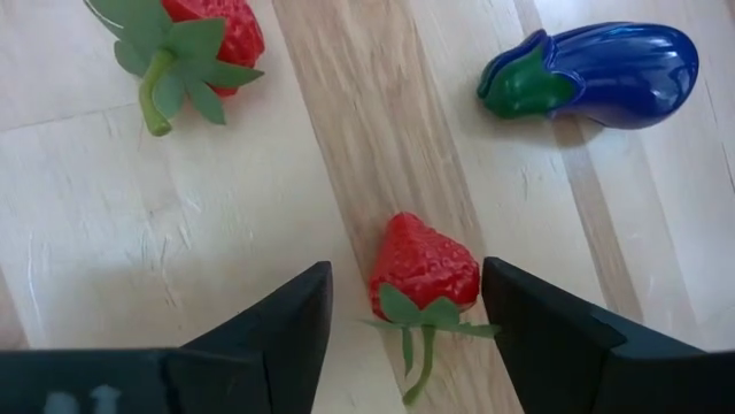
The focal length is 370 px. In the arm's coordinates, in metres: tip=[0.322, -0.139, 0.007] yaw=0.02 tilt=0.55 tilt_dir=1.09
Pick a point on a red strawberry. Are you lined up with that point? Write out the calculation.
Red strawberry: at (427, 265)
Where the gripper would land: (405, 276)
Offset right in the picture: about 0.000 m
Offset up in the picture: about 0.003 m
Picture right, in the arm's axes = (cos(yaw), sin(yaw)) = (cos(0.02), sin(0.02)) = (1.000, 0.020)
Picture up, in the arm's axes = (-sin(yaw), cos(yaw)) = (-0.020, 1.000)
Move = offset right * picture right + offset up * picture up = 0.000 * (1.000, 0.020) + 0.003 * (-0.020, 1.000) = (0.000, 0.003) m
Target = tip + move = (0.322, -0.139) + (0.000, 0.003) = (0.322, -0.136) m
Length of the move = sqrt(0.000^2 + 0.003^2) = 0.003 m
Lined up (within 0.02 m)? 0.003 < 0.02, so yes
